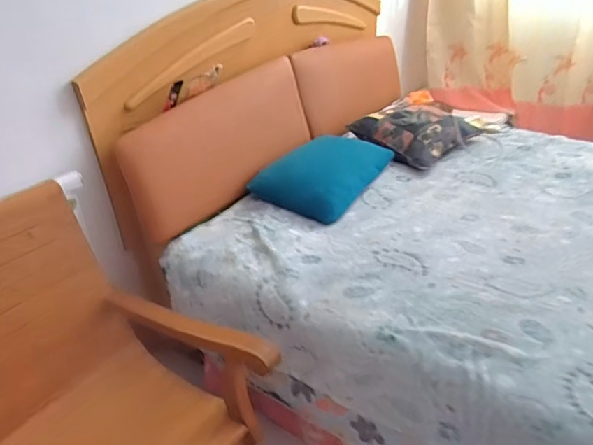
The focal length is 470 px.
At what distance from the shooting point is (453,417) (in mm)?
913

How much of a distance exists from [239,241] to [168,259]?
0.656ft

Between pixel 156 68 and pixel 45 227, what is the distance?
54.3cm

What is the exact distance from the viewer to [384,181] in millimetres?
1529

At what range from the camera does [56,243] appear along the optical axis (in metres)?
1.048

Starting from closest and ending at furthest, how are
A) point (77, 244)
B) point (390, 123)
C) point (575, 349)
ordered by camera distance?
point (575, 349) → point (77, 244) → point (390, 123)

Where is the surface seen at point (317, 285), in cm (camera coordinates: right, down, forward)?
(5.2, 15.1, 112.6)

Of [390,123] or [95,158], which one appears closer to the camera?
[95,158]

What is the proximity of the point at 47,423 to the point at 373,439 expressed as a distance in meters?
0.724

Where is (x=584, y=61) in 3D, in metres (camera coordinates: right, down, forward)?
(1.213, -0.678, 1.958)

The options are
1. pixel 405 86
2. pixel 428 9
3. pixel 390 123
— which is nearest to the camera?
pixel 390 123

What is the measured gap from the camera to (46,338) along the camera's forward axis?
3.412ft

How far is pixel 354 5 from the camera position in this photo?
186.4cm

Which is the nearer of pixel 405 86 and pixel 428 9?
pixel 428 9

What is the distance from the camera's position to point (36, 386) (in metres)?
1.018

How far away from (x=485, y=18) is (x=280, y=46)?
1.106 metres

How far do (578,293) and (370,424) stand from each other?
0.560m

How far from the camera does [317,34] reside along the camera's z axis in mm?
1766

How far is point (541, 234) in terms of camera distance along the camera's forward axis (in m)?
1.288

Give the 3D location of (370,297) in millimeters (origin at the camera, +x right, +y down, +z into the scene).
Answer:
(173, 175, 1083)

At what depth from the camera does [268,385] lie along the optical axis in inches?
49.22

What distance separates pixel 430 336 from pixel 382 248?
1.048 ft

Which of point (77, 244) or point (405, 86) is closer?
point (77, 244)
